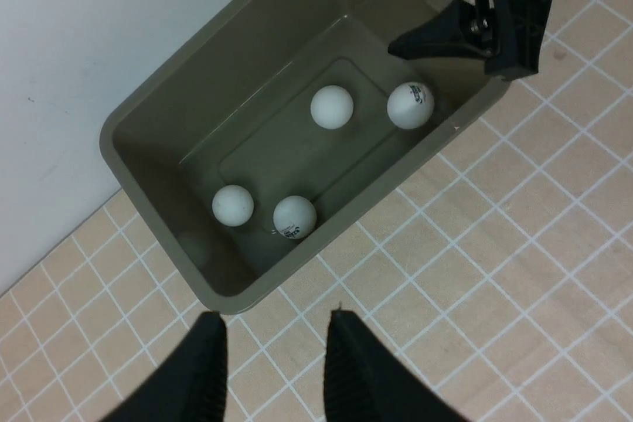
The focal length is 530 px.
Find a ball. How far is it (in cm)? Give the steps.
Location: (330, 107)
Edge pixels: (332, 85), (332, 129)
Size in pixels = 129 − 85 = 44 px
Actual size ≈ 4.0 cm
Distance = focal length × actual size / size in pixels = 530 × 4.0 / 44 = 48.2 cm
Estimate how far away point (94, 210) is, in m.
0.589
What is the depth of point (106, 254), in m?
0.571
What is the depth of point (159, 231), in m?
0.443
